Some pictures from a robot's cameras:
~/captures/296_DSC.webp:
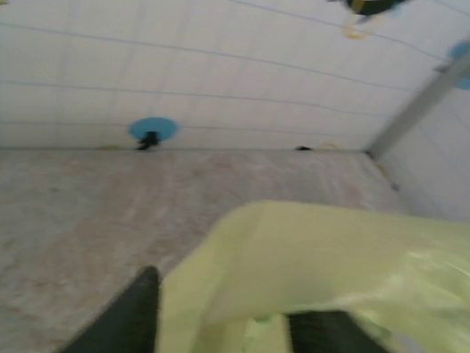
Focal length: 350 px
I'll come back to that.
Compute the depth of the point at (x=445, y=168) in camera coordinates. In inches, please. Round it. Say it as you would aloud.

Thirty-three inches

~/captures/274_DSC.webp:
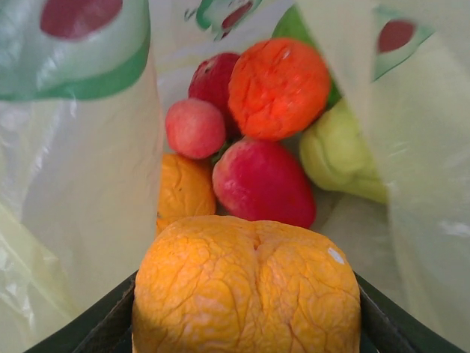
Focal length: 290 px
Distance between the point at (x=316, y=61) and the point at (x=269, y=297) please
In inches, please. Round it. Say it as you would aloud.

Five inches

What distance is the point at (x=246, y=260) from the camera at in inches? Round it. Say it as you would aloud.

Three inches

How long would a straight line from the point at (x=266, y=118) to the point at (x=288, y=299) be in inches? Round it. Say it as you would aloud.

Five inches

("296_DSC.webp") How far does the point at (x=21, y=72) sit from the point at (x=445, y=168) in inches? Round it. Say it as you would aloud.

Thirty-four inches

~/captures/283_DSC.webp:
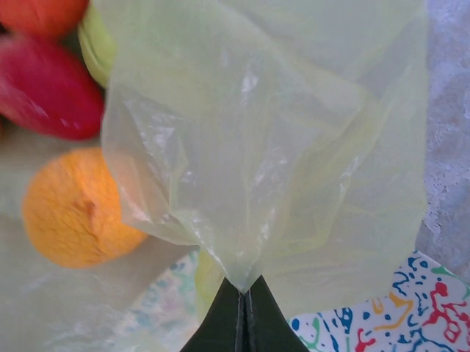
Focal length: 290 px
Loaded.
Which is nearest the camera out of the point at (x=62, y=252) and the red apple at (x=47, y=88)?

The point at (x=62, y=252)

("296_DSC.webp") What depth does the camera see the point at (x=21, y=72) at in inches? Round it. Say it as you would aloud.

Seventeen inches

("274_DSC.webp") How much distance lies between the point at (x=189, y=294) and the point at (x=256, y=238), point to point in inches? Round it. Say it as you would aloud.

One inch

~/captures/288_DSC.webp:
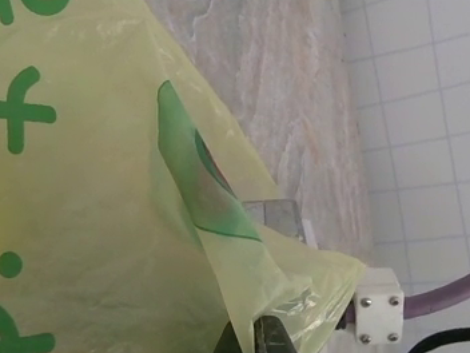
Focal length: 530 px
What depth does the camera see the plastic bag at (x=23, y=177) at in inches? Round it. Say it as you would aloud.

Seven inches

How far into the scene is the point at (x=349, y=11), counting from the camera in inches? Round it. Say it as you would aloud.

Thirty-three inches

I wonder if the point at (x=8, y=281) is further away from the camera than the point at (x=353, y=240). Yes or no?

No

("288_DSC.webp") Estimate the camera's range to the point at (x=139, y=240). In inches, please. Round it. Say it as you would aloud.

Seven inches

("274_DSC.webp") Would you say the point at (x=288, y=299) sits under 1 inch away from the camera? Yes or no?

No

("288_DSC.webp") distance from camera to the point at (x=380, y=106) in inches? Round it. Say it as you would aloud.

Thirty-two inches

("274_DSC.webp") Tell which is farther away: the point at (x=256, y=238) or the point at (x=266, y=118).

The point at (x=266, y=118)

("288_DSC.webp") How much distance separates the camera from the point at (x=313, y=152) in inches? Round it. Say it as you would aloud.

Twenty-four inches

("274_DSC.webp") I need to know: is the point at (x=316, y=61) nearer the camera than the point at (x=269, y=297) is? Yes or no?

No

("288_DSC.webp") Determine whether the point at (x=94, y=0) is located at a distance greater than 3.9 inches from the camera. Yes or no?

Yes

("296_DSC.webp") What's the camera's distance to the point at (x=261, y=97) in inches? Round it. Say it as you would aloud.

Twenty-five inches

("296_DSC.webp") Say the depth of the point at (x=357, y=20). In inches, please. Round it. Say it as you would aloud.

Twenty-three inches

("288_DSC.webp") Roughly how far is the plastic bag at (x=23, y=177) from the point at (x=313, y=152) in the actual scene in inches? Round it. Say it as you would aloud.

Eighteen inches

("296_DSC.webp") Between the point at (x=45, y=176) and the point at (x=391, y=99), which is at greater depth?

The point at (x=391, y=99)

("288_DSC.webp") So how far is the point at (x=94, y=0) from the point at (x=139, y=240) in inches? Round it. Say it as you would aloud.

Four inches

